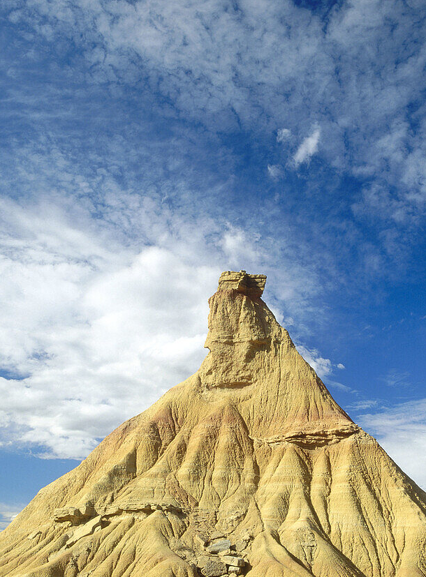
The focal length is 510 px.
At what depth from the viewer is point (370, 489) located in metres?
48.9

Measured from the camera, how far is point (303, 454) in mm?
54617

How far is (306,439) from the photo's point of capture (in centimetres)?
5516

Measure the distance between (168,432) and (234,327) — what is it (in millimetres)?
16829

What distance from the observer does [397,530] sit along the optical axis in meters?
45.2

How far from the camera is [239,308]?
229 ft

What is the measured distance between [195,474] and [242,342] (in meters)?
19.6

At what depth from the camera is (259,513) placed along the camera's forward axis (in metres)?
48.4

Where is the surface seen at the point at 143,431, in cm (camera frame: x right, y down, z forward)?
(-821, 1705, 5914)

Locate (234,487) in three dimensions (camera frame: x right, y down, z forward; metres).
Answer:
(2.26, 21.25, 52.49)

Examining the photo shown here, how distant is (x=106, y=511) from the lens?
161ft

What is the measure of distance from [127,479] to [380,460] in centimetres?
2707

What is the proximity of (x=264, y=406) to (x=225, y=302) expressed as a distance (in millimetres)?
15901

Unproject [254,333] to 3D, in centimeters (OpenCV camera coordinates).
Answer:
(556, 612, 6735)

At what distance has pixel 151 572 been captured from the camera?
39601 mm

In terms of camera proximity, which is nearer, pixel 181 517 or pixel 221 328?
pixel 181 517

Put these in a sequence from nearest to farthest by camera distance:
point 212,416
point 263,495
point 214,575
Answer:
point 214,575
point 263,495
point 212,416

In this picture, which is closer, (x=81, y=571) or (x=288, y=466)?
(x=81, y=571)

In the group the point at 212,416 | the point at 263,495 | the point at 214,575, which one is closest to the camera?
the point at 214,575

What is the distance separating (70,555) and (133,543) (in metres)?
5.60

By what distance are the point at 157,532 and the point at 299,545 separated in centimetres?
1287

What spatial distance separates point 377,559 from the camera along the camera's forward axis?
4315cm

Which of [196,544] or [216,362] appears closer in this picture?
[196,544]
